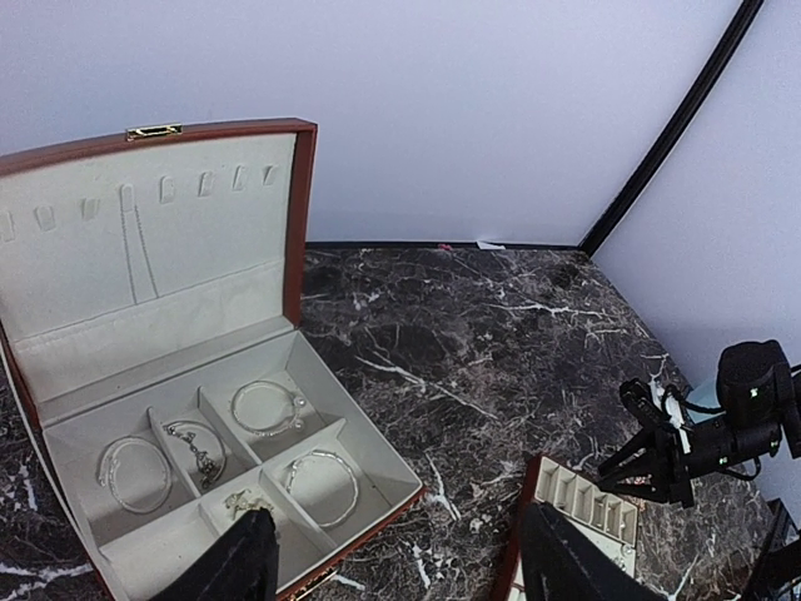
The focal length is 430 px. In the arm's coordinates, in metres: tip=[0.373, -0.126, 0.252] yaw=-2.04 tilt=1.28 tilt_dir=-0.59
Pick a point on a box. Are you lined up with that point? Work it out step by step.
Box: at (173, 388)
Going straight down, the gripper lands: below the picture
Gap right in the picture ≈ -0.103 m
Gap up in the picture ≈ 0.139 m
Picture right, in the arm's axes = (cos(yaw), sin(yaw)) = (cos(-2.04), sin(-2.04)) = (-0.452, -0.892)
Picture up, in the arm's axes = (-sin(yaw), cos(yaw)) = (0.892, -0.452)
Move = gap right * picture right + gap up * picture up = -0.103 * (-0.452, -0.892) + 0.139 * (0.892, -0.452) = (0.171, 0.029) m
Goal = tip + move = (0.373, -0.126) + (0.171, 0.029) = (0.544, -0.097) m
Distance to move = sqrt(0.171^2 + 0.029^2) = 0.173 m
Lined up (within 0.02 m)? 0.173 >= 0.02, so no
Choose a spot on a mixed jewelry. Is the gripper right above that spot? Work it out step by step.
Mixed jewelry: at (279, 395)
Going straight down, the gripper lands: below the picture
Gap right in the picture ≈ -0.020 m
Gap up in the picture ≈ 0.187 m
Picture right, in the arm's axes = (cos(yaw), sin(yaw)) = (cos(-2.04), sin(-2.04)) = (-0.452, -0.892)
Picture up, in the arm's axes = (-sin(yaw), cos(yaw)) = (0.892, -0.452)
Move = gap right * picture right + gap up * picture up = -0.020 * (-0.452, -0.892) + 0.187 * (0.892, -0.452) = (0.176, -0.067) m
Goal = tip + move = (0.373, -0.126) + (0.176, -0.067) = (0.549, -0.193) m
Distance to move = sqrt(0.176^2 + (-0.067)^2) = 0.188 m
Lined up (within 0.02 m)? 0.188 >= 0.02, so no
